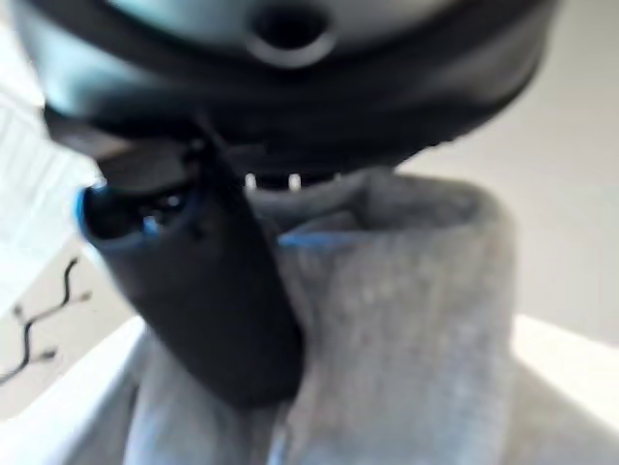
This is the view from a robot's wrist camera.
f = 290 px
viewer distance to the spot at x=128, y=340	8.1 cm.
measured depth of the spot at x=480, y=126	6.4 cm.
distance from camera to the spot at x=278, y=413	7.6 cm.
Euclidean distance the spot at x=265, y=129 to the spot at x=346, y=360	5.5 cm.
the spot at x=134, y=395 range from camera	7.4 cm.
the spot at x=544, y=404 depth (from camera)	6.0 cm.
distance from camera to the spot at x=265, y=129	5.8 cm.
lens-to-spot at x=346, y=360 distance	7.0 cm.
